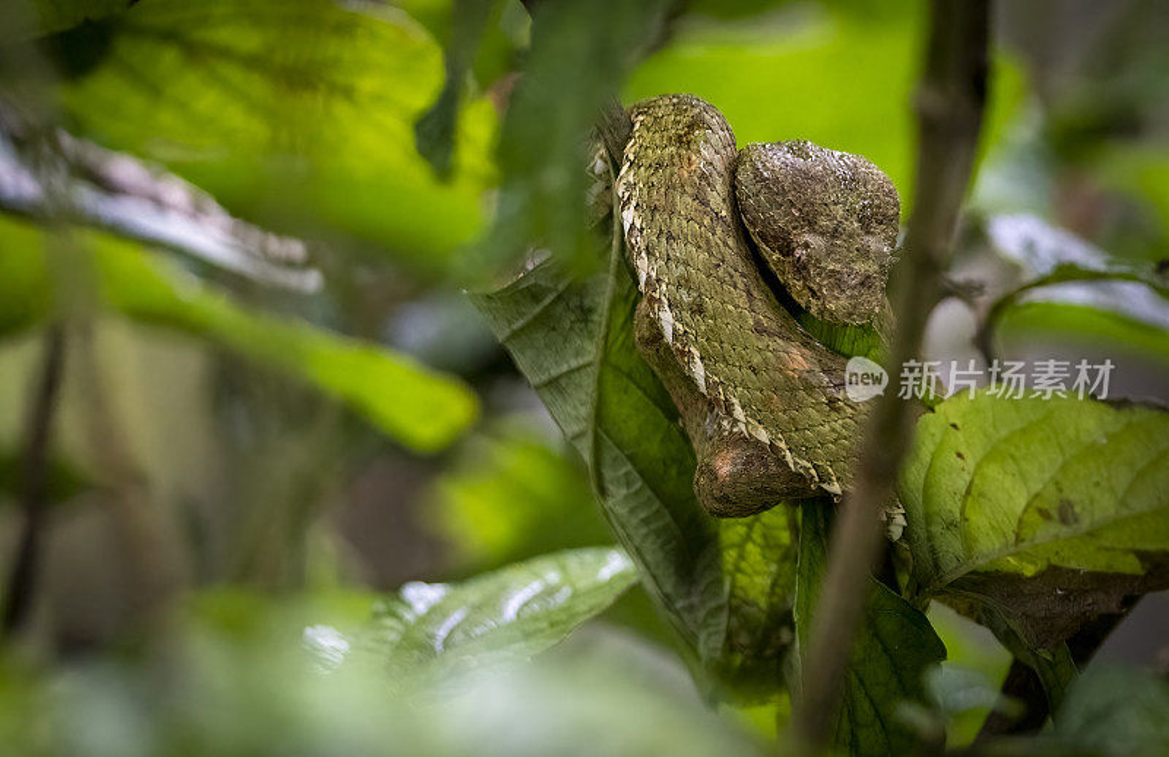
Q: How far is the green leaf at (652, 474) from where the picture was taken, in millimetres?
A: 274 millimetres
